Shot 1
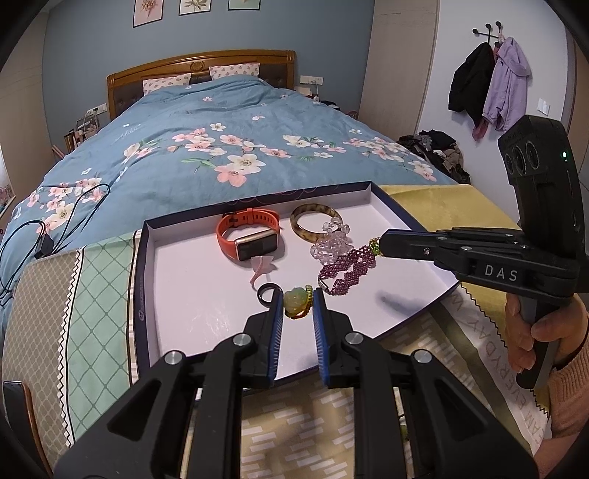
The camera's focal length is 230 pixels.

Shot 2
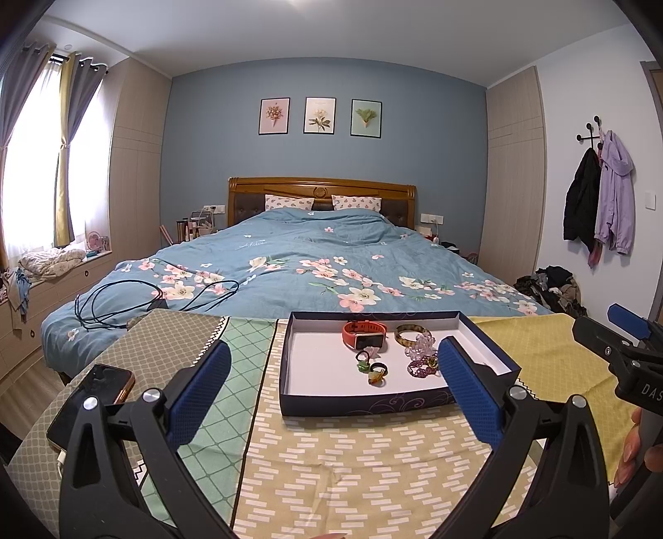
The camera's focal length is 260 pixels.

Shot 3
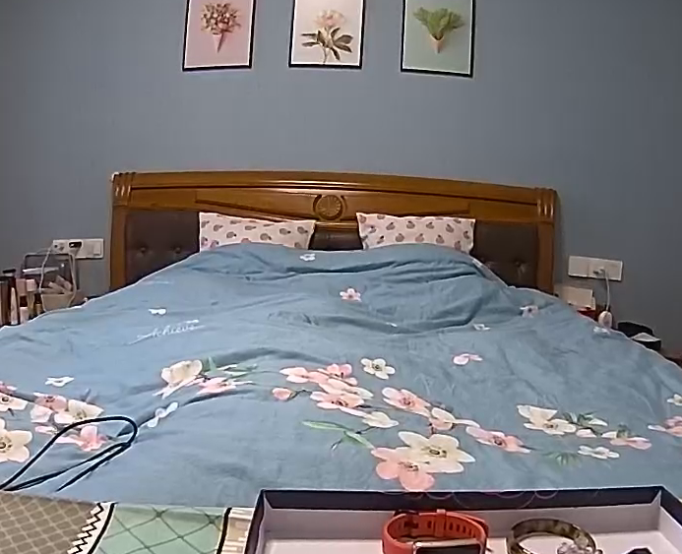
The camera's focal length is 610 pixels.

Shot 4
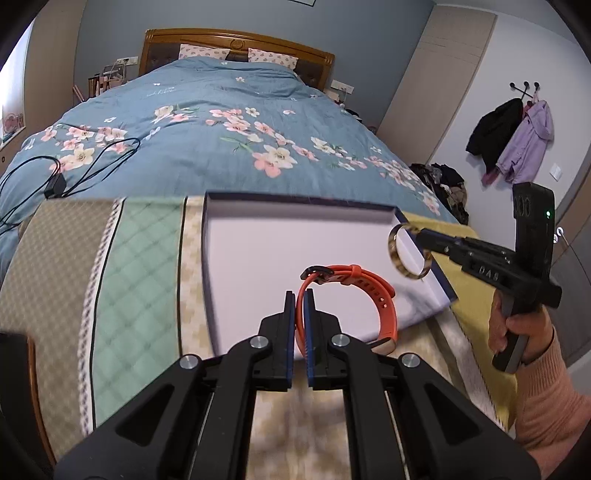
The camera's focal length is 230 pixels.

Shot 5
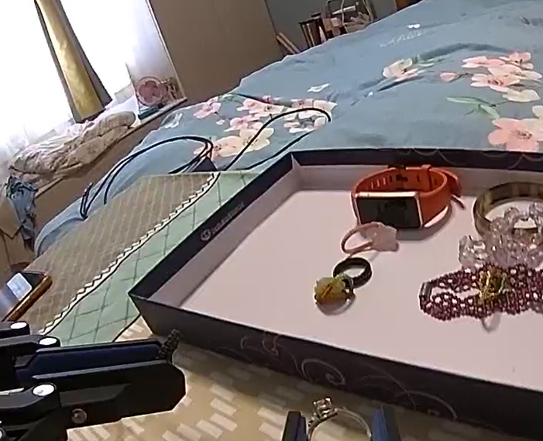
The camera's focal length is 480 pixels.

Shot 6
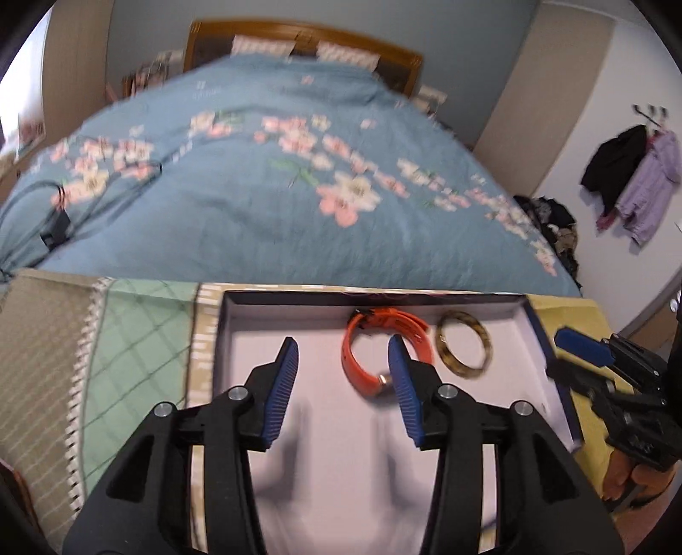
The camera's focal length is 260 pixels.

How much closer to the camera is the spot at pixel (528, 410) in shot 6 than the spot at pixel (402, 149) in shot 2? 221.7 centimetres.
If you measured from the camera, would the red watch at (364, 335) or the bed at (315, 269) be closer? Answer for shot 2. The red watch.
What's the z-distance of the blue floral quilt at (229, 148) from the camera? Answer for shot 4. 47.3 centimetres.
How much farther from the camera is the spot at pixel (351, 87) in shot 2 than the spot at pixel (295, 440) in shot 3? 144.6 centimetres.
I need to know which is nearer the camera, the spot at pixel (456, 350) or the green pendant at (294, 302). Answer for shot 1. The green pendant at (294, 302).
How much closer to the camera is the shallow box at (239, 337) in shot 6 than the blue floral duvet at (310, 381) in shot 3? 69.9 centimetres.
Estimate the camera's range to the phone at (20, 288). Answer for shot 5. 43.2 centimetres.
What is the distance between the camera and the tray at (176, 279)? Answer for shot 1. 19.5 centimetres.
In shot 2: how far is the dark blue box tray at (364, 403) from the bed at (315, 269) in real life 63.9 centimetres.
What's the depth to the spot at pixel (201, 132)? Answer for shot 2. 218.9 centimetres.
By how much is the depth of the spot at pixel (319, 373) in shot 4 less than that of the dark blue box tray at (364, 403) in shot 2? 16.0 centimetres.
